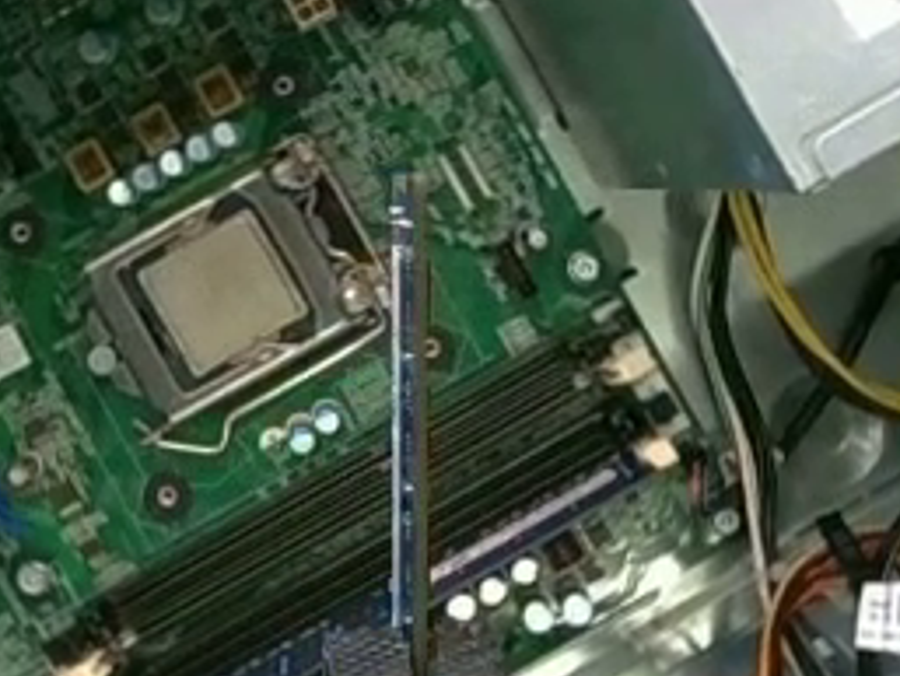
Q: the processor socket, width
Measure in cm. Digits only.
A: 6.6
